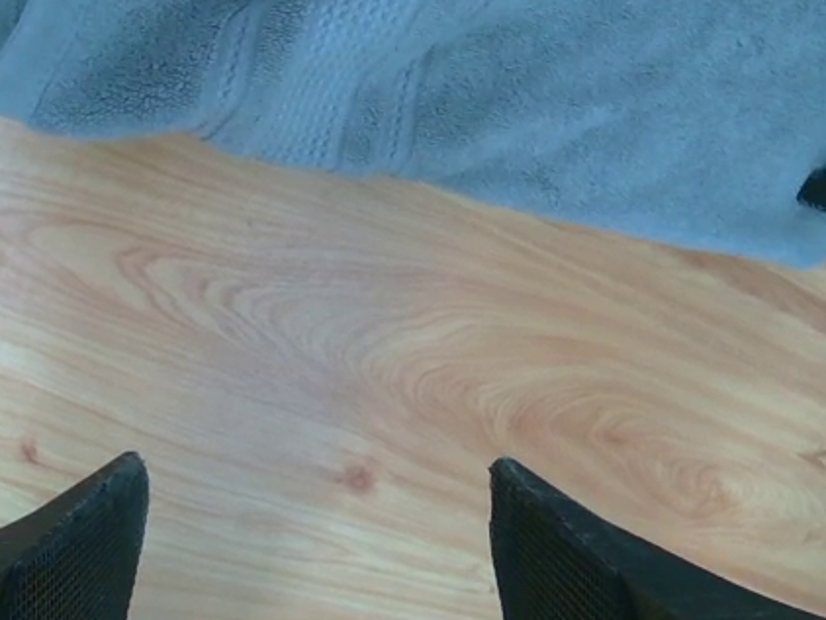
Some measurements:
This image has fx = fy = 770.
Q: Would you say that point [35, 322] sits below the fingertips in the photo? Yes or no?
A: No.
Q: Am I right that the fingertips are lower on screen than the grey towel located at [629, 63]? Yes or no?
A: Yes.
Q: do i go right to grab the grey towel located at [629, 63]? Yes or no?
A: Yes.
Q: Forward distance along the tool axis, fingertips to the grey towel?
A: Roughly 18.0 centimetres.
